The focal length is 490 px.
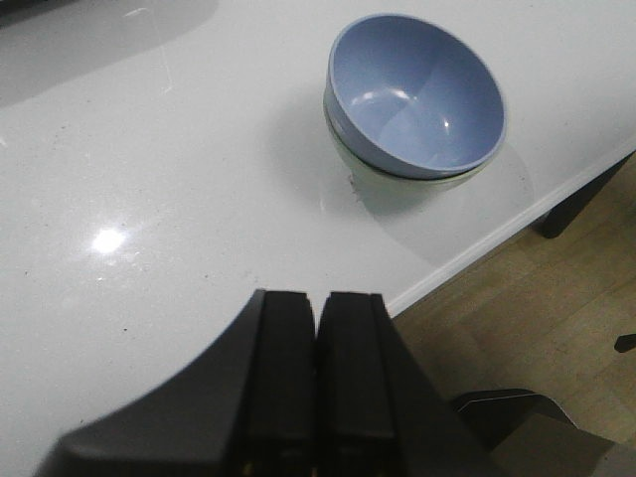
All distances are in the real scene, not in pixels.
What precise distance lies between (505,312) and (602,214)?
40.9 cm

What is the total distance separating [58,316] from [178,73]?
0.748 ft

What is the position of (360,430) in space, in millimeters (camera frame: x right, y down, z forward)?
(6, 31, 71)

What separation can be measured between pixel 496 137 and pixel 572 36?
21.1 centimetres

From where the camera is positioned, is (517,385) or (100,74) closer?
(100,74)

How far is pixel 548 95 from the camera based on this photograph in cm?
43.8

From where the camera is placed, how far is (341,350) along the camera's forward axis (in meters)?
0.090

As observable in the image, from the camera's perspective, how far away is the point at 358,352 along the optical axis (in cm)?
9.0

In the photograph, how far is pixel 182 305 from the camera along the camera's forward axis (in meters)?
0.341

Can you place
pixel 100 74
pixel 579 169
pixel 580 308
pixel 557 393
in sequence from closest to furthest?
pixel 579 169, pixel 100 74, pixel 557 393, pixel 580 308

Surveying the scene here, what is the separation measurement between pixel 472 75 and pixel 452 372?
2.889ft

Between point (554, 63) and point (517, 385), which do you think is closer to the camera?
point (554, 63)

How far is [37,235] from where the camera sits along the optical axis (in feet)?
1.188

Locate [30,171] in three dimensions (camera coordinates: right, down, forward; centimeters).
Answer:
(-22.7, -3.5, 38.7)

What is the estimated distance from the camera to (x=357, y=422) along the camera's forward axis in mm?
72

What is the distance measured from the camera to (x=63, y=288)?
34.4cm

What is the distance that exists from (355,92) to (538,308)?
996 millimetres

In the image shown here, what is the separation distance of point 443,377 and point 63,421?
940mm

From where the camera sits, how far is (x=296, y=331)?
0.098 m

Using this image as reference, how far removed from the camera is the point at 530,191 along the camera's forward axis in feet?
1.287

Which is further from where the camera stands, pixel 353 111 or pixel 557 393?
pixel 557 393

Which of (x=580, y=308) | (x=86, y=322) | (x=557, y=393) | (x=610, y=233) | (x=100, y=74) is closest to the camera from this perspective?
(x=86, y=322)

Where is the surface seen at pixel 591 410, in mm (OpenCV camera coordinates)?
(599, 427, 1078)
